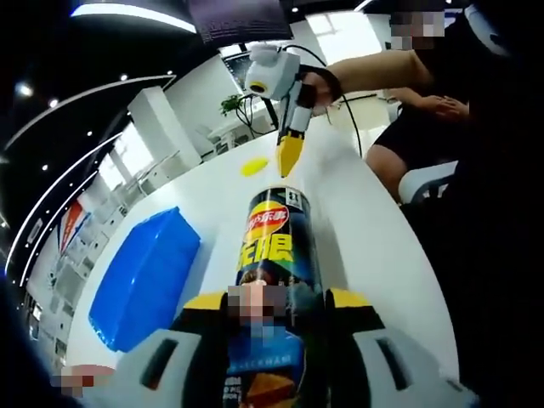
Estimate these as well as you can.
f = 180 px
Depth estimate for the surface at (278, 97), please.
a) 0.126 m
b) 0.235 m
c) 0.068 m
b
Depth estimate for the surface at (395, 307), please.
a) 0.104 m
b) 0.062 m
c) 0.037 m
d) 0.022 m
a
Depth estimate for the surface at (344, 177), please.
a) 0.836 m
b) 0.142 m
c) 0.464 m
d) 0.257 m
d
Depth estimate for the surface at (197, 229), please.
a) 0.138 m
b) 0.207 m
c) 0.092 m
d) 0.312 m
d
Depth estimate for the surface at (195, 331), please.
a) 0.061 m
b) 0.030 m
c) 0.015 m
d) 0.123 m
a
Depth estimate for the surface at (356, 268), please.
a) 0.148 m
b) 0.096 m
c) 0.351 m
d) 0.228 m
a
